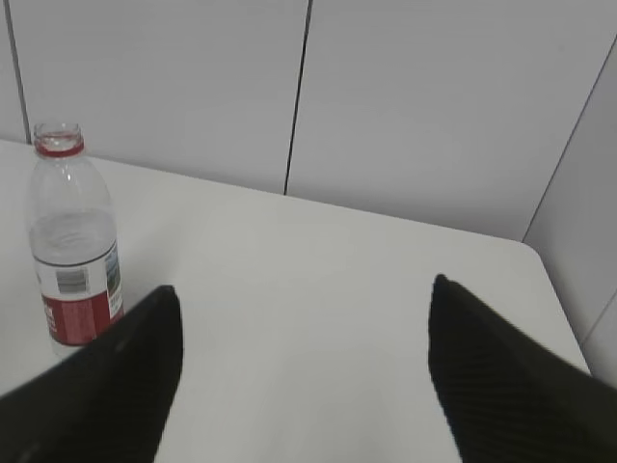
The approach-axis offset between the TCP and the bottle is 21.8 cm.
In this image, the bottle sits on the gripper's left.
